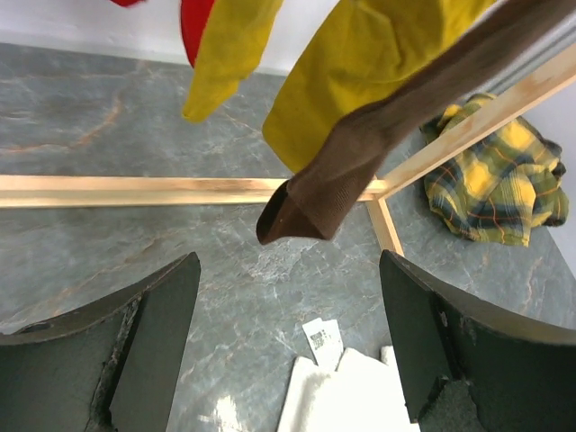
Distance from the claw tips to the dark brown fabric sock at 310,204 is estimated at 3.6 centimeters.
